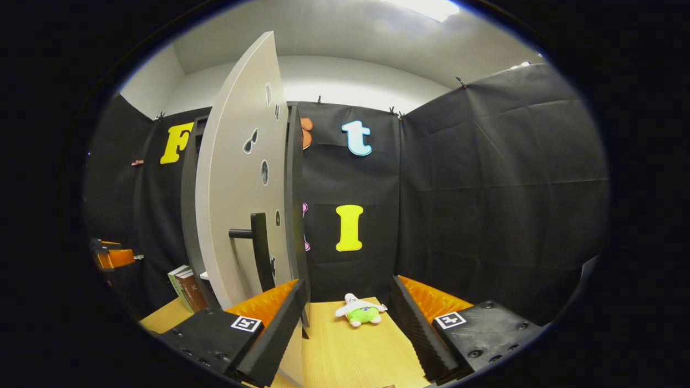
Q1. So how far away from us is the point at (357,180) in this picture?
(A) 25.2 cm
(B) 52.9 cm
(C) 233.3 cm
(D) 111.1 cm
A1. (D) 111.1 cm

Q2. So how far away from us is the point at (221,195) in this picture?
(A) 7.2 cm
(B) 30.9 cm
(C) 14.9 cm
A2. (C) 14.9 cm

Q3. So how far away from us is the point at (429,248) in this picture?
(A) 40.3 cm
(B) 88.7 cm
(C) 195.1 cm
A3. (B) 88.7 cm

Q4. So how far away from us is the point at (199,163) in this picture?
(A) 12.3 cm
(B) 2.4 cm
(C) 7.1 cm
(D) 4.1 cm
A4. (A) 12.3 cm

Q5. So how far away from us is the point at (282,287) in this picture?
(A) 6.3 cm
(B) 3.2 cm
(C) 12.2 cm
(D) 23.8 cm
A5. (C) 12.2 cm

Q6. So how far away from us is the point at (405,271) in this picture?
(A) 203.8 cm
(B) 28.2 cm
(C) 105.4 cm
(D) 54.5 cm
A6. (C) 105.4 cm

